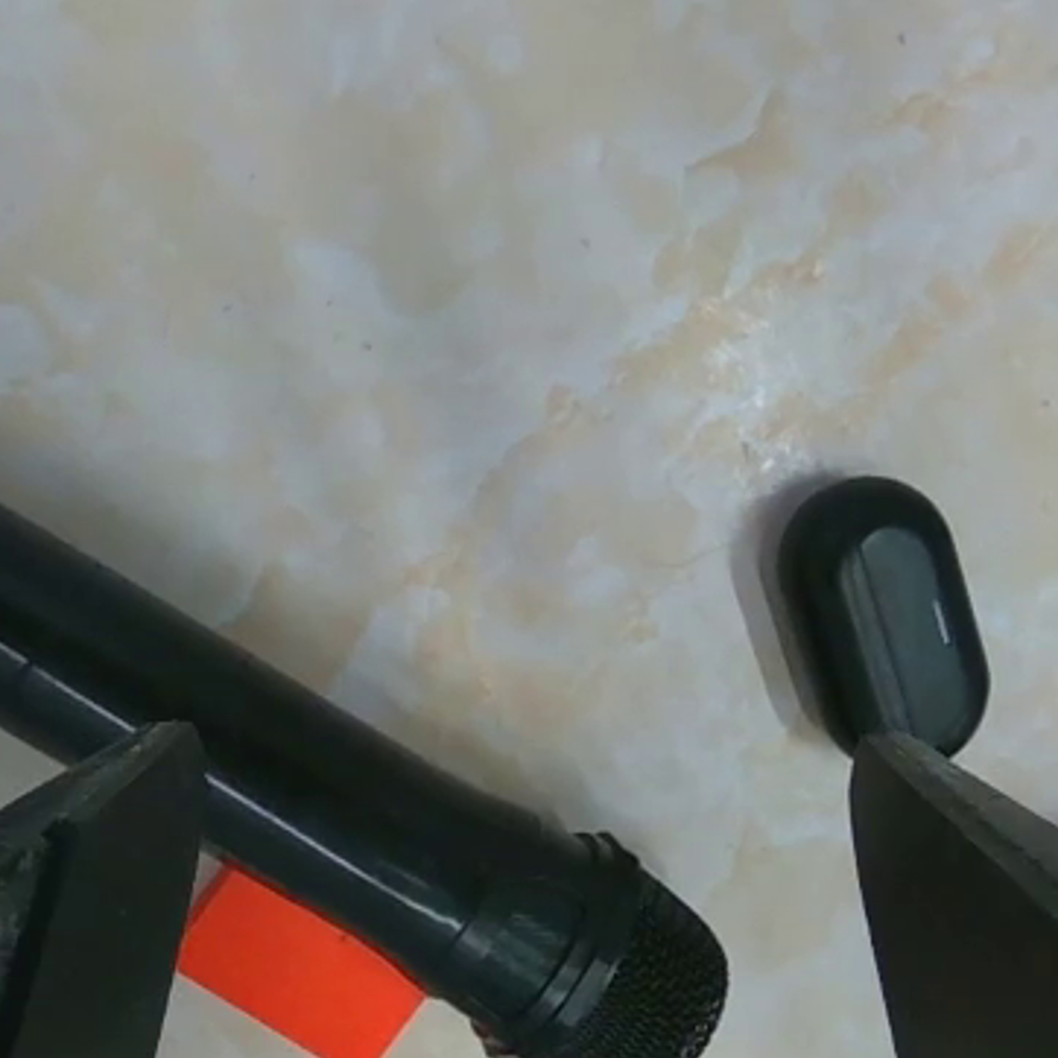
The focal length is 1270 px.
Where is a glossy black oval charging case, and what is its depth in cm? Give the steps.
Position in the image: (872, 565)
Edges: (794, 643), (967, 600)
Size in the image = √((967 - 794)² + (643 - 600)²) = 178 px
Actual size ≈ 3.9 cm
Depth = focal length · actual size / size in the image = 1270 · 3.9 / 178 = 27.8 cm
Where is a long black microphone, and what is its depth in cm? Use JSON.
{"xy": [510, 907], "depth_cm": 23.9}
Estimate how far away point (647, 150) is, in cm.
26.8
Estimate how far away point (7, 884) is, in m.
0.096
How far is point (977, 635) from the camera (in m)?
0.278
